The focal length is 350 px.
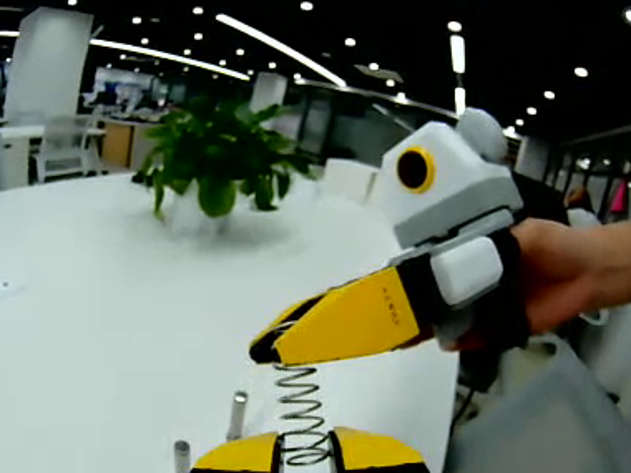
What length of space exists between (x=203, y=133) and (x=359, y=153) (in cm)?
539.0

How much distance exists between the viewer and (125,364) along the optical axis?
1.070ft

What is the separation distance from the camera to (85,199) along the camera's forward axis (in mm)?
806

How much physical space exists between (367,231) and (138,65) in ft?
20.418

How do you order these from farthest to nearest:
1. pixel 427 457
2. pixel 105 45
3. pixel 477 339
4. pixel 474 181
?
pixel 105 45, pixel 427 457, pixel 477 339, pixel 474 181

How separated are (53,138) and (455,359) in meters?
3.170

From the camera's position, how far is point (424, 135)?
199 mm

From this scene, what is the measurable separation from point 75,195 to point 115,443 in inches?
33.19

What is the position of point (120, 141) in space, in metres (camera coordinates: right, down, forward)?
(-2.454, -1.261, 3.888)

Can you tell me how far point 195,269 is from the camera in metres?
0.587

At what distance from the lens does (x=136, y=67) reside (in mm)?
5300

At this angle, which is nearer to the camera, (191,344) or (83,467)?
(83,467)

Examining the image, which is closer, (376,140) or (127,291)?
(127,291)

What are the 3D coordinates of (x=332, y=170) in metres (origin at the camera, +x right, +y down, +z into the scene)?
(0.086, -0.324, 1.693)

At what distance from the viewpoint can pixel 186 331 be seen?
41.8 cm

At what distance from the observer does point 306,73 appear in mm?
5834

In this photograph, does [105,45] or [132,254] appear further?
[105,45]

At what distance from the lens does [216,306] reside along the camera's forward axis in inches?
19.43

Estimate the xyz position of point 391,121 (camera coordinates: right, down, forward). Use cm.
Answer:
(129.9, -198.4, 575.8)

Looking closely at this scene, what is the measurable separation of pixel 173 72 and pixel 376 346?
6865 millimetres

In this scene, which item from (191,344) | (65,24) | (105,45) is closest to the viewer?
(191,344)

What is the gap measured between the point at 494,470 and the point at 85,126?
339.0cm

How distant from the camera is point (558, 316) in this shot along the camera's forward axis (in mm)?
186
